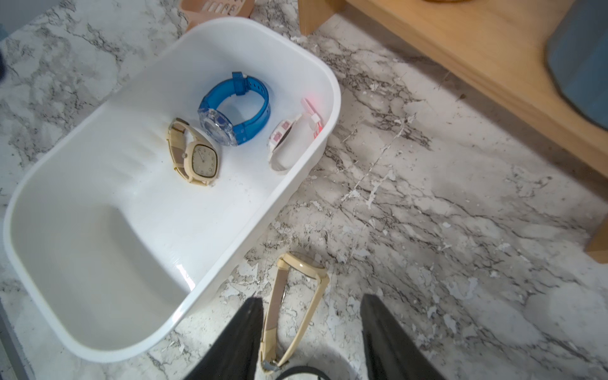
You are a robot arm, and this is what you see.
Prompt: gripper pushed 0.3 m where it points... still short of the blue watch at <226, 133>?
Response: no

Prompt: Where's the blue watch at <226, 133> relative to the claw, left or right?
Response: left

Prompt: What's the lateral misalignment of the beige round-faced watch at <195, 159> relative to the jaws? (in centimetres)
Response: 10.2 cm to the left

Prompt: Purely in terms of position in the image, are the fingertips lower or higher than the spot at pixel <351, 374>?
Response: higher

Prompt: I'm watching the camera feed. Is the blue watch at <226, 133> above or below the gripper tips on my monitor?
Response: above

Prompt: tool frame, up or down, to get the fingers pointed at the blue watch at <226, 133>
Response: up

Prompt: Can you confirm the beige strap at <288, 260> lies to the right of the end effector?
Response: no

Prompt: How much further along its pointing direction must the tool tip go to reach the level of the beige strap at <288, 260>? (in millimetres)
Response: 63 mm

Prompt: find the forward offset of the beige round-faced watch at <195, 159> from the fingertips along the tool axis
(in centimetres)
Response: 12.2 cm

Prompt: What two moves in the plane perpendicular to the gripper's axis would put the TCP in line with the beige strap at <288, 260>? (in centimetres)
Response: 1.4 cm to the left and 3.3 cm down

